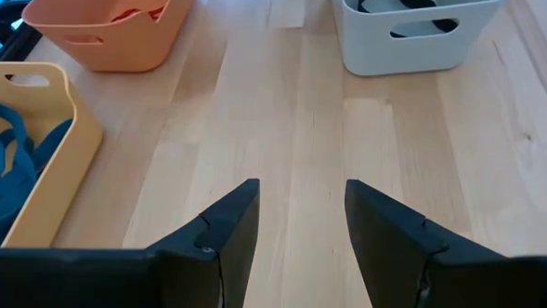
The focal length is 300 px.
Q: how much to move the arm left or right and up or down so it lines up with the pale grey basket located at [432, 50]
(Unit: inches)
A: Right 5.5 inches, up 1.6 inches
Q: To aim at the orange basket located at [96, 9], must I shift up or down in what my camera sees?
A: Up
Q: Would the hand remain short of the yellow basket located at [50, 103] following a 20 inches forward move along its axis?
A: No
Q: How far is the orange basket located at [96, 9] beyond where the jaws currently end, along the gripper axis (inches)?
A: 13.8 inches
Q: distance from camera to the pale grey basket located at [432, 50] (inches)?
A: 11.2 inches
